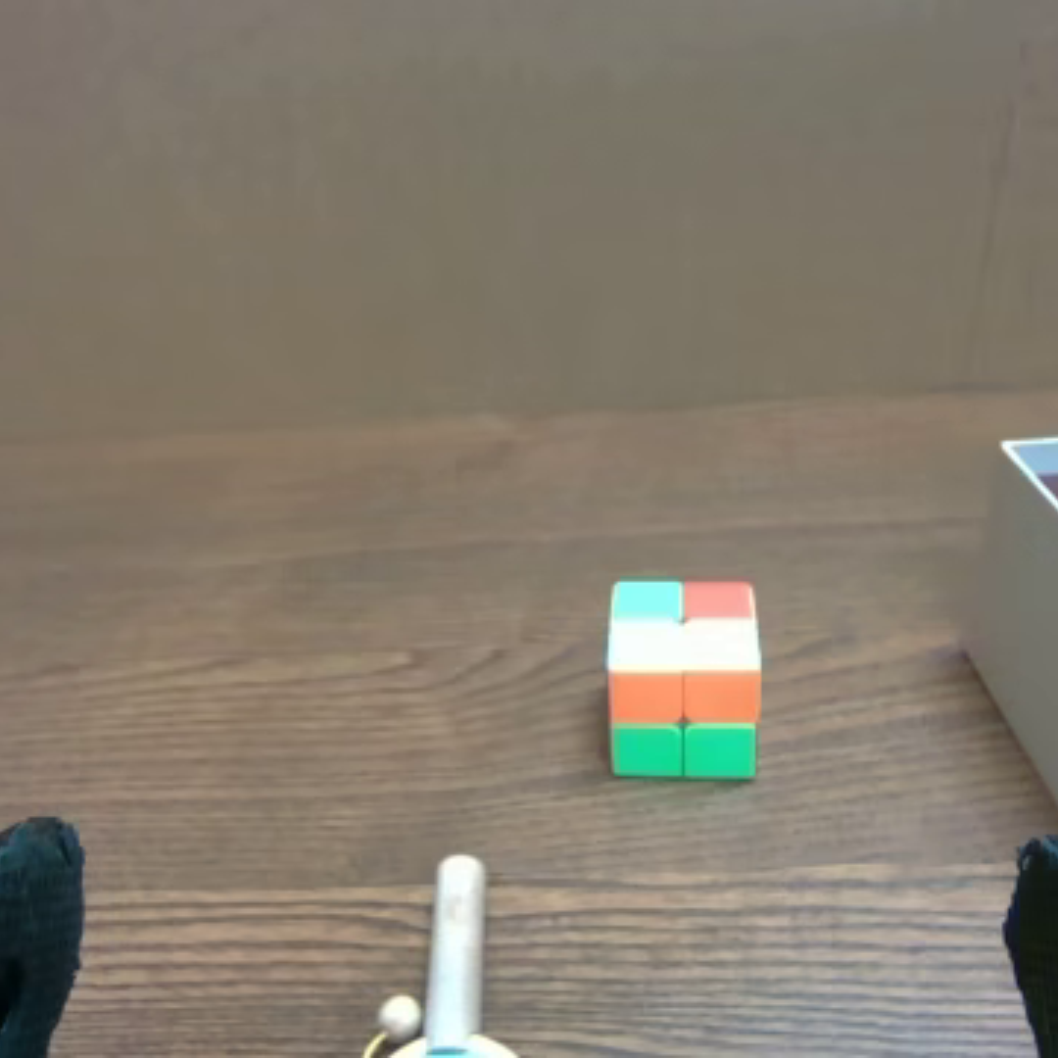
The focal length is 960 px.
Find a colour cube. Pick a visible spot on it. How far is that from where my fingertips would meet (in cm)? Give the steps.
Where the fingertips would meet: pixel (545, 869), depth: about 9.5 cm
Colour cube: pixel (683, 627), depth: about 32.1 cm
Forward = object depth - fingertip depth = 32.1 - 9.5 = 22.6 cm
Right of the fingertips: about 4.4 cm
Down from the fingertips: about -0.2 cm
Total distance = sqrt(forward^2 + right^2 + down^2) = sqrt(22.6^2 + 4.4^2 + (-0.2)^2) = 23.0 cm
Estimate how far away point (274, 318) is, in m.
0.578
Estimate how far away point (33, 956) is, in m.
0.086
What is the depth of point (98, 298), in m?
0.574
